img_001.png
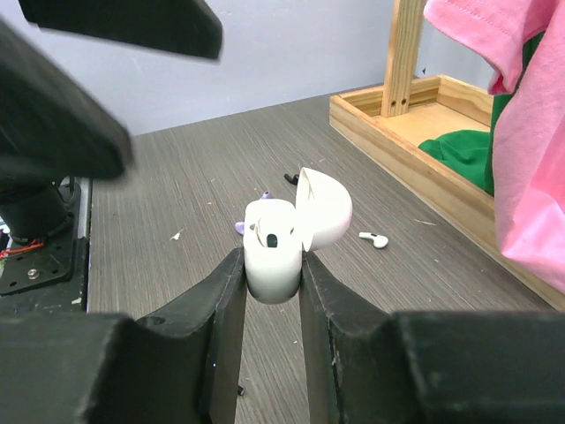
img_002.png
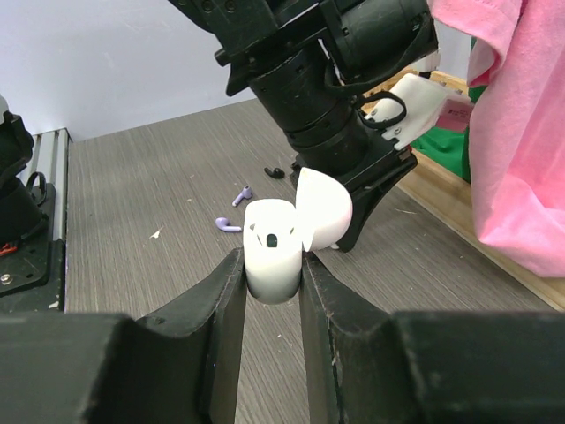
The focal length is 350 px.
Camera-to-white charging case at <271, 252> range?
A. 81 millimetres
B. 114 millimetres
B. 114 millimetres
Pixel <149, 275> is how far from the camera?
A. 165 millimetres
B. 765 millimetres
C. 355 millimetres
C. 355 millimetres
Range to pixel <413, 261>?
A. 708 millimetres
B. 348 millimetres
B. 348 millimetres
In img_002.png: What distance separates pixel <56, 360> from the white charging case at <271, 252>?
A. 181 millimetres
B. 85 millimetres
B. 85 millimetres
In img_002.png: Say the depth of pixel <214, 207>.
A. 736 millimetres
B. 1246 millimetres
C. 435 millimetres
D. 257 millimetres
C. 435 millimetres
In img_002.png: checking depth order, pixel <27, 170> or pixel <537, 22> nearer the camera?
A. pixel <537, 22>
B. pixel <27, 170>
A. pixel <537, 22>
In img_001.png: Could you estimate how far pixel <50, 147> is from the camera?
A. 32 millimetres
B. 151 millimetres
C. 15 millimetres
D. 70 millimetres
D. 70 millimetres
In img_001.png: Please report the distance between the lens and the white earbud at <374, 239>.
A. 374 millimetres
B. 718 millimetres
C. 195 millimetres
A. 374 millimetres
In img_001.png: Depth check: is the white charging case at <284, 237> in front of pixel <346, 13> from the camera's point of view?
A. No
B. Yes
B. Yes
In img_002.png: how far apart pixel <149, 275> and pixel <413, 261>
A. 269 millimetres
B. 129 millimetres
A. 269 millimetres
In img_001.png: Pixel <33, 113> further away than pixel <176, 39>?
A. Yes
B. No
B. No
